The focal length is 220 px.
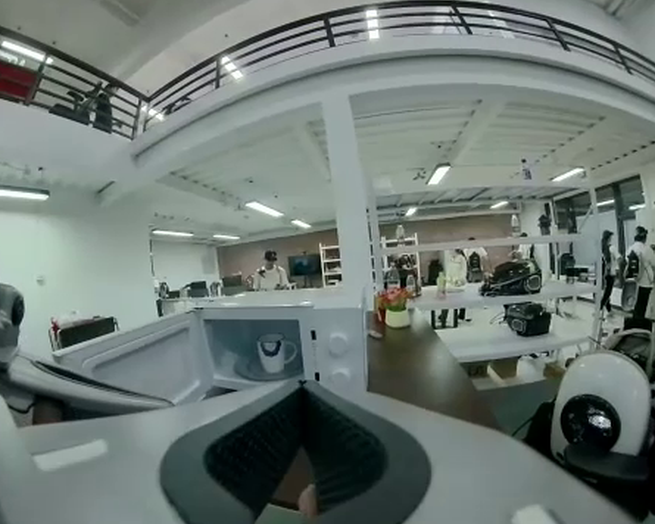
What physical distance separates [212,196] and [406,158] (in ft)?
10.159

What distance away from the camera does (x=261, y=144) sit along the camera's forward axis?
239.0 centimetres

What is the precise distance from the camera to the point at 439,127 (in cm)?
227.5

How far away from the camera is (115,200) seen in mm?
2453

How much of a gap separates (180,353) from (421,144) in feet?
10.743

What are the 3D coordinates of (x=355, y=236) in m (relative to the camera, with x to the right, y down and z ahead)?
(0.184, -0.170, 1.458)

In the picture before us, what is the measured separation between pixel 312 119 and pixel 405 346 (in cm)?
179.6

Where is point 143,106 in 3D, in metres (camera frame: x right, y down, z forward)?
(-2.389, -2.163, 2.106)

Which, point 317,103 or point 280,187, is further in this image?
point 280,187

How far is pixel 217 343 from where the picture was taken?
0.541 meters

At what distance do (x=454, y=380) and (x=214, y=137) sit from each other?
2.261 m

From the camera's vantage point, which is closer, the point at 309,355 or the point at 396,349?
the point at 309,355

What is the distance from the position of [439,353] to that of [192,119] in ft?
8.255

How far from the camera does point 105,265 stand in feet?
8.016

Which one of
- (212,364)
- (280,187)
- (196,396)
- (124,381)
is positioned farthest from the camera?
(280,187)

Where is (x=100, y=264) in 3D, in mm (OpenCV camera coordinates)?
(-3357, -43, 2376)

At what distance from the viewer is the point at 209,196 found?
3.314m

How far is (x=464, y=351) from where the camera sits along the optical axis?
1.451 m

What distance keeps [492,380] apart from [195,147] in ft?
11.014

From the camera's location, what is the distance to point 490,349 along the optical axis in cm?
139.2

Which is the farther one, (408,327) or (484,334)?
(484,334)

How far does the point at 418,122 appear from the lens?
7.229ft

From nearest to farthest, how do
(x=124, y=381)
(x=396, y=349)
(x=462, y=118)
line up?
1. (x=124, y=381)
2. (x=396, y=349)
3. (x=462, y=118)
